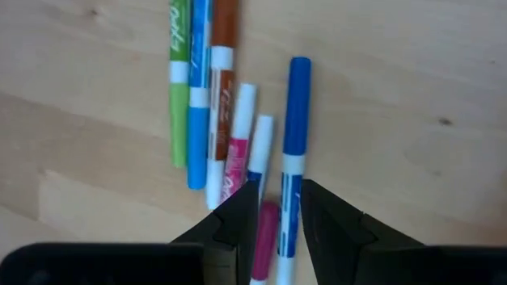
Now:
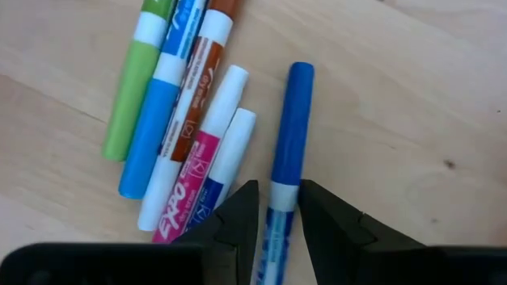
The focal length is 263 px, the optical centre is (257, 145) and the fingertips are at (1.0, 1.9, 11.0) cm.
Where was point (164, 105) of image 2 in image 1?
[201, 124]
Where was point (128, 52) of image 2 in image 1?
[169, 91]
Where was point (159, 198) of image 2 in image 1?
[216, 187]
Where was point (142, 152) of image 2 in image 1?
[196, 158]
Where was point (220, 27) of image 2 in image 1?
[223, 58]
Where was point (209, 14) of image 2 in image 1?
[213, 50]
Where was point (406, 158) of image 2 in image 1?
[403, 124]
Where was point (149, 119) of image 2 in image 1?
[194, 135]
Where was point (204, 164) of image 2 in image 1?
[240, 160]
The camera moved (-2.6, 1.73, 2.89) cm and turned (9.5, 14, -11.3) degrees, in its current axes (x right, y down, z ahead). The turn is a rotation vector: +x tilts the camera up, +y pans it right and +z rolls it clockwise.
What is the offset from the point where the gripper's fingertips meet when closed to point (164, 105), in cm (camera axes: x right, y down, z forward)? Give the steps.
Same point in image 1: (201, 124)
Lens distortion: small
With the camera's turn undone = (201, 124) rotated by (-9.5, -14, 11.3) degrees = (131, 150)
Shift in y = 150 - 105 = 45 px
Pixels from centre = 150 - 145 = 5 px
Depth = (focal length · move down - pixels from centre · move ahead) / shift = (263 · 1.73 - 5 · 2.89) / 45 = (454.99 - 14.45) / 45 = 440.54 / 45 = 9.8 cm
Right of the camera = (x - centre x) · depth / focal length = (164 - 257) · 9.8 / 263 = -3.5 cm
Down from the camera = (y - centre y) · depth / focal length = (105 - 145) · 9.8 / 263 = -1.5 cm
From the fingertips = (right, down, depth) - fingertips = (-3.5, -1.5, 9.8) - (1.0, 1.9, 11.0) = (-4.5, -3.4, -1.2) cm
Would closing now pinch that exact spot? no
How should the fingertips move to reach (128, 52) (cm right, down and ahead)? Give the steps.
Same point in image 1: (169, 91)
Lens distortion: small
With the camera's turn undone = (169, 91) rotated by (-9.5, -14, 11.3) degrees = (103, 107)
Shift in y = 107 - 52 = 55 px
Pixels from centre = 107 - 145 = -38 px
Depth = (focal length · move down - pixels from centre · move ahead) / shift = (263 · 1.73 - (-38) · 2.89) / 55 = (454.99 - (-109.82)) / 55 = 564.81 / 55 = 10.3 cm
Right of the camera = (x - centre x) · depth / focal length = (128 - 257) · 10.3 / 263 = -5.1 cm
Down from the camera = (y - centre y) · depth / focal length = (52 - 145) · 10.3 / 263 = -3.6 cm
From the fingertips = (right, down, depth) - fingertips = (-5.1, -3.6, 10.3) - (1.0, 1.9, 11.0) = (-6.1, -5.5, -0.7) cm
Would closing now pinch that exact spot? no
